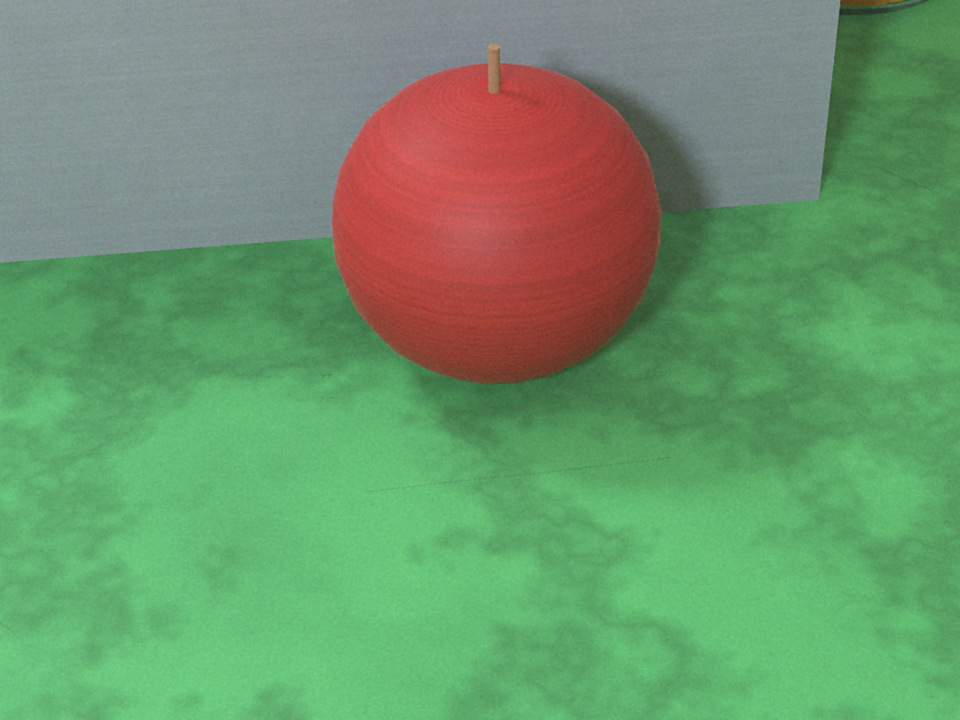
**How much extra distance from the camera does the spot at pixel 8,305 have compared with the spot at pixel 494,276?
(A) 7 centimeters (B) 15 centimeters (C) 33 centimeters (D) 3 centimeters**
A

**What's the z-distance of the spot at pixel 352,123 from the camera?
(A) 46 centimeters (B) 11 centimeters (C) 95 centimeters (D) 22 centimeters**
A

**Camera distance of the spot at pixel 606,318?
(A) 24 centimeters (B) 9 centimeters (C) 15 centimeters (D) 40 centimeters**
D

